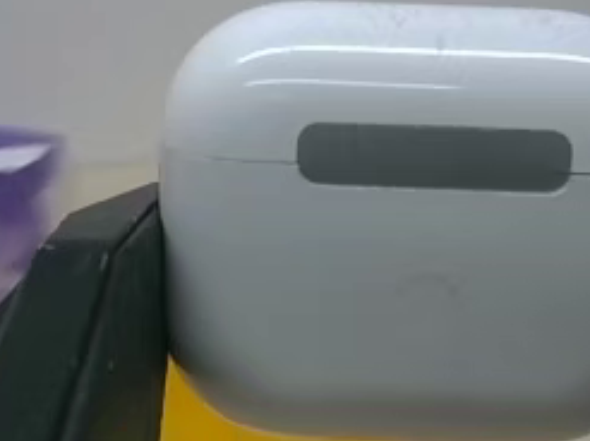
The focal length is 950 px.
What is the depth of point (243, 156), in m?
0.084
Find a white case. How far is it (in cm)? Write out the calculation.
Pixel: (423, 200)
Edges: (414, 439), (429, 8)
Apparent span = sqrt((429 - 414)**2 + (439 - 8)**2) = 431 px
Physical span ~ 4.2 cm
Distance from the camera = focal length * physical span / apparent span = 950 * 4.2 / 431 = 9.3 cm
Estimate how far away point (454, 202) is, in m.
0.085
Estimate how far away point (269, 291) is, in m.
0.088
